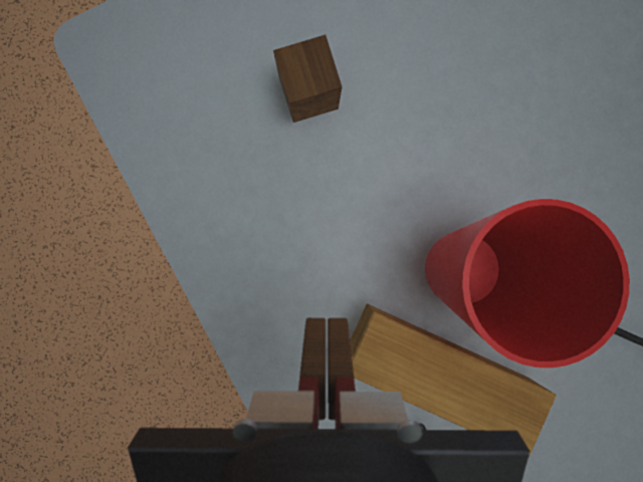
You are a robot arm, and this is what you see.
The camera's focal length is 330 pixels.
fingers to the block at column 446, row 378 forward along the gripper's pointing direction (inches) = 2.6
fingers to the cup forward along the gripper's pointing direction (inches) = 3.3
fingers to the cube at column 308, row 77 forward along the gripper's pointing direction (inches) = 4.9
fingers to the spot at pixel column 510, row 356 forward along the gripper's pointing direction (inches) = 0.9
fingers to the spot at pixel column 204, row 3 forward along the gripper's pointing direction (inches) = 7.0
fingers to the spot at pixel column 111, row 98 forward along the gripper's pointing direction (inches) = 6.0
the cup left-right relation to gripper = right
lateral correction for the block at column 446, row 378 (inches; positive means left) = -3.0
